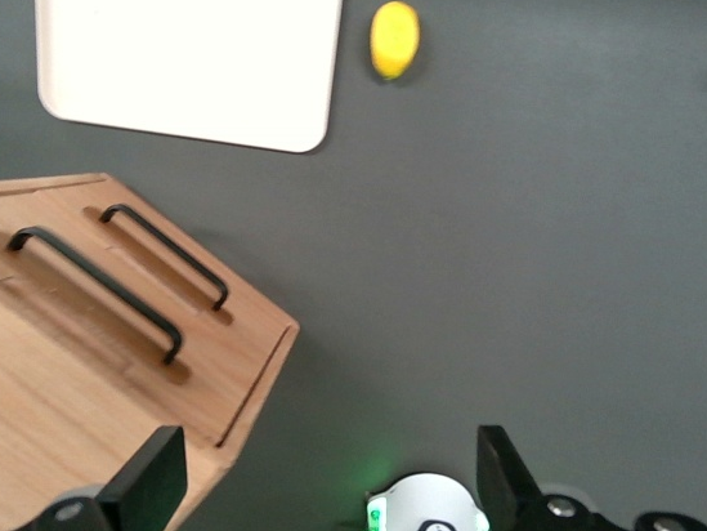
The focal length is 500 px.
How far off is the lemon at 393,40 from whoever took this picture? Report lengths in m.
0.57 m
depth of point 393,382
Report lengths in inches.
29 in
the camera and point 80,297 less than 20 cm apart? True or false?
false
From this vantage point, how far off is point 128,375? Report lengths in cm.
40 cm
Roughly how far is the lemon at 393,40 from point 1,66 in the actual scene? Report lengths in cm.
52 cm
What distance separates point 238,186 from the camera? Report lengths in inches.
26 in
